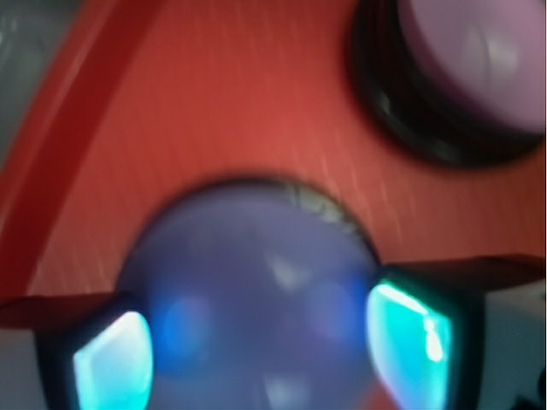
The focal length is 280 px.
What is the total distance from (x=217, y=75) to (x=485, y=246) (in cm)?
11.3

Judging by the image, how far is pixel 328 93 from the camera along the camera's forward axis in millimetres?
96

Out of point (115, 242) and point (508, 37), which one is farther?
point (115, 242)

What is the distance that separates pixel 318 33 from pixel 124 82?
70mm

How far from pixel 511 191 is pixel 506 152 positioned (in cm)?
2.2

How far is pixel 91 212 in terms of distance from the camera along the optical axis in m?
0.10

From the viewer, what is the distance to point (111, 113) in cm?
9.8

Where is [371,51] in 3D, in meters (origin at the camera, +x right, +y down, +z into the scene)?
(0.034, -0.049, 0.084)

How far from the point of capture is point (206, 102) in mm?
97

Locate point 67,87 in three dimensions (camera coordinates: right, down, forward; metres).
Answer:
(-0.063, -0.040, 0.087)

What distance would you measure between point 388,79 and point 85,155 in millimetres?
105

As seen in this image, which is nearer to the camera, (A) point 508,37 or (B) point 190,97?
(A) point 508,37

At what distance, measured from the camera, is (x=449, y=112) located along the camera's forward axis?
75 millimetres

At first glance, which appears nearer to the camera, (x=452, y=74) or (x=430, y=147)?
(x=452, y=74)

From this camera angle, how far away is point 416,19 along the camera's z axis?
0.215 ft

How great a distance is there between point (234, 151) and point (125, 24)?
0.06m

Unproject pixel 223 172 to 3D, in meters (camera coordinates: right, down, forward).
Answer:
(-0.013, -0.013, 0.098)

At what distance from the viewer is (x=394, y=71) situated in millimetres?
80

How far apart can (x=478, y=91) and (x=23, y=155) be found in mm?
134

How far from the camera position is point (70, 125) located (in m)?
0.09

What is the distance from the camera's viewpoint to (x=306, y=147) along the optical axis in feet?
0.32
